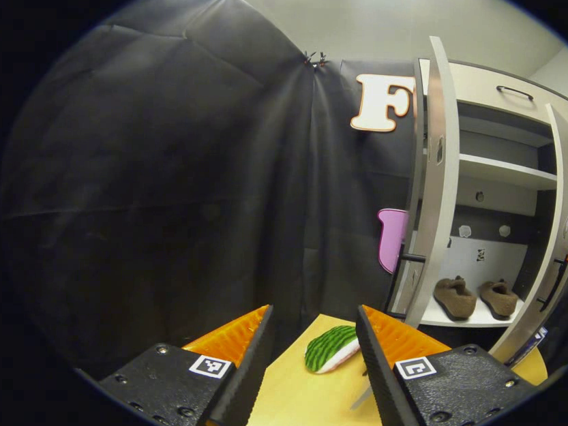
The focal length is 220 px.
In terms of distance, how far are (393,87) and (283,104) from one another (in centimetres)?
44.6

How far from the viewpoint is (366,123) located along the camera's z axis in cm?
70.3

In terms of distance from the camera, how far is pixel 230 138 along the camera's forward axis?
1.670ft

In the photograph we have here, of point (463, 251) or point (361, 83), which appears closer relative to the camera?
point (463, 251)

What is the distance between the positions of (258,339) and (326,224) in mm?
752

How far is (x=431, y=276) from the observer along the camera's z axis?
0.173 m

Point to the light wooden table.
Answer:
[305, 407]

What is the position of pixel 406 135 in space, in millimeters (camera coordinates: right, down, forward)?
(420, -315, 634)

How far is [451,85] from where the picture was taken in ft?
0.454

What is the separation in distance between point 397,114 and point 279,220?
61.0cm

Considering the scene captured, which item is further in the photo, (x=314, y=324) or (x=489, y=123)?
(x=314, y=324)

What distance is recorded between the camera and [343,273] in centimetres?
80.6

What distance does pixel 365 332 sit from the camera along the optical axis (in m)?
0.102

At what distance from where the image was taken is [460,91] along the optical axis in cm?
29.7

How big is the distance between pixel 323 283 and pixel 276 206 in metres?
0.429

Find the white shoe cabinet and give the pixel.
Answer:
[498,90]

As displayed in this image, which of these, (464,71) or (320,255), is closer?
(464,71)

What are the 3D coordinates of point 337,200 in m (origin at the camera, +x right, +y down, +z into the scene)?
(0.196, -0.052, 0.789)

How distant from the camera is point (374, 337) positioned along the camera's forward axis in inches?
3.50
